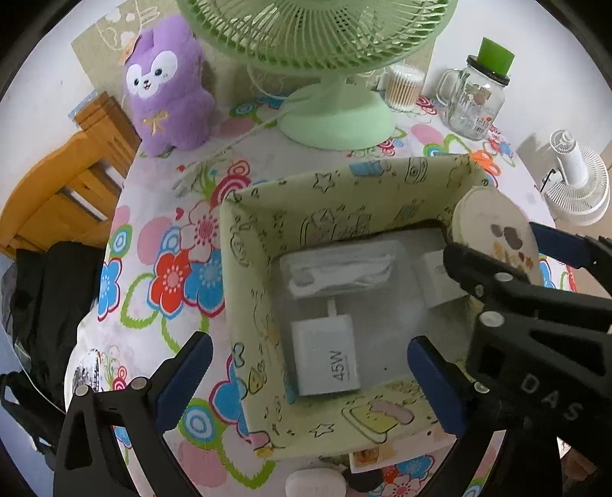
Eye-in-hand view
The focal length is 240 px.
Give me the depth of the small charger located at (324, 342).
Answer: 16.1 cm
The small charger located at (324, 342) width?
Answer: 4.4 cm
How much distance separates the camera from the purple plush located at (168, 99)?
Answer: 20.8 cm
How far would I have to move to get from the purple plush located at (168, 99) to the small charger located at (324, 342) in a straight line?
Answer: 33.9 cm
